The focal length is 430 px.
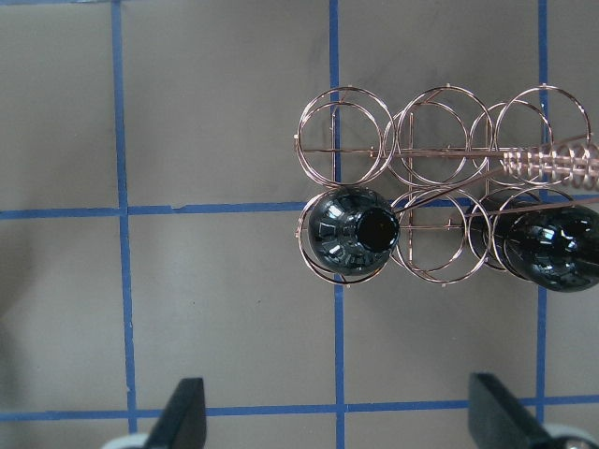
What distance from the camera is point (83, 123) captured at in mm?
485

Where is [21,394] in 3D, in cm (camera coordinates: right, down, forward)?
(-33.2, 20.3, 50.4)

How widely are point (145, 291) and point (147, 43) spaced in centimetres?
28.0

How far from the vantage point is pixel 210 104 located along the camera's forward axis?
48.6cm

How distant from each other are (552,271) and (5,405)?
0.597m

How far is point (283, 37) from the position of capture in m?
0.482

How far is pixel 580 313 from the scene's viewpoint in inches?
19.89

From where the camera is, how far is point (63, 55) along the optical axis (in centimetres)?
48.0

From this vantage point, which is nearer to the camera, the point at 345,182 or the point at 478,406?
the point at 478,406

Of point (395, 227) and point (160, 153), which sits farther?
point (160, 153)

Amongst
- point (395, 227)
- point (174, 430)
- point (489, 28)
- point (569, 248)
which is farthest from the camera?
point (489, 28)

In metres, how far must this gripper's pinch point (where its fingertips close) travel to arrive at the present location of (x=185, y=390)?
0.055

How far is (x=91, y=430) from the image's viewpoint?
507 mm

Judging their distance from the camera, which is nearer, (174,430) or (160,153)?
(174,430)

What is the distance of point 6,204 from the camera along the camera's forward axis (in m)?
0.490

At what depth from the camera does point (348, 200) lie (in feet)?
1.099

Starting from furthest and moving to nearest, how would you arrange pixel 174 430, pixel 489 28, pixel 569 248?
pixel 489 28 → pixel 569 248 → pixel 174 430

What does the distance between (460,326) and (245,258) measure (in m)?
0.262

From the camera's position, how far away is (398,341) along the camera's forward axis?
50.5 centimetres

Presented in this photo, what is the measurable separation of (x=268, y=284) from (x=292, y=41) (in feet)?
0.906

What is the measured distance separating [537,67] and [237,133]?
1.143 ft

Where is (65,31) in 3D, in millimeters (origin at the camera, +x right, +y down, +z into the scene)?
(-266, -212, 478)

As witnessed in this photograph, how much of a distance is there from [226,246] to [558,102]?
41.3 centimetres

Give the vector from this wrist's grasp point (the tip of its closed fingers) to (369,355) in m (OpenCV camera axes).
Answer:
(0.064, 0.097, 0.346)

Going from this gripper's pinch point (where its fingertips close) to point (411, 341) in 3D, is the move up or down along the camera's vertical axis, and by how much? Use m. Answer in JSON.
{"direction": "down", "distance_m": 0.081}

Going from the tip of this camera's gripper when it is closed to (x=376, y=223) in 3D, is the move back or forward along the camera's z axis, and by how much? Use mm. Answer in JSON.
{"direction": "forward", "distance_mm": 81}

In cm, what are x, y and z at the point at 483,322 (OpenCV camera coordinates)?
(20.8, 11.8, 50.5)
